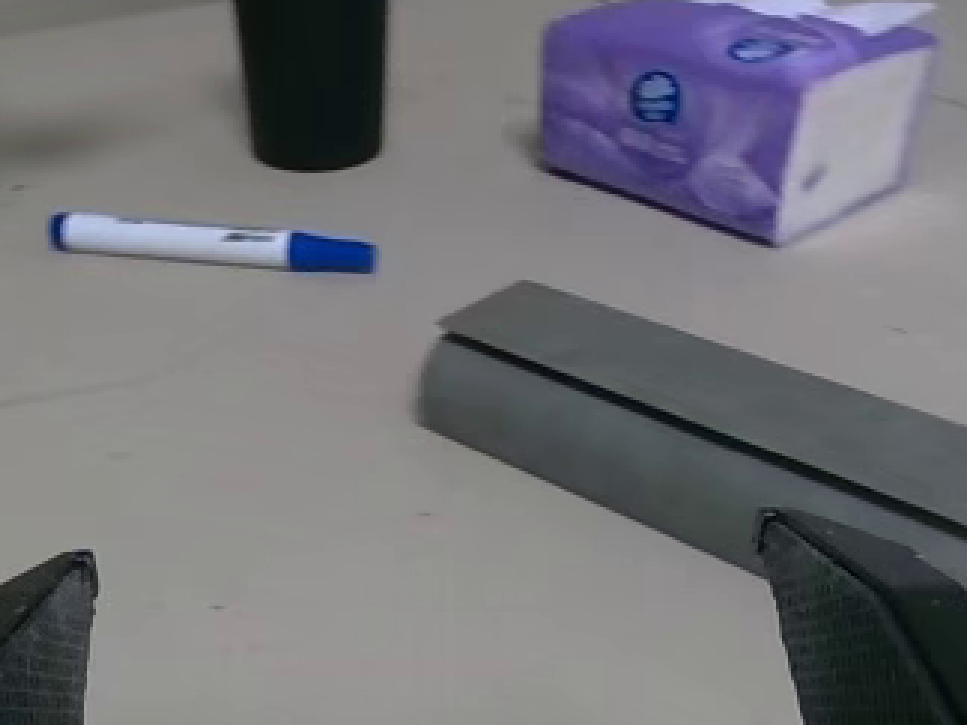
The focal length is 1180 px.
Does the purple tissue box at <759, 126> measure wider than 0.04 m across?

yes

Before I go further, how long is the purple tissue box at <759, 126>?

0.148 m

How much is the distance from the purple tissue box at <759, 126> to the marker at <288, 249>?

0.176 m

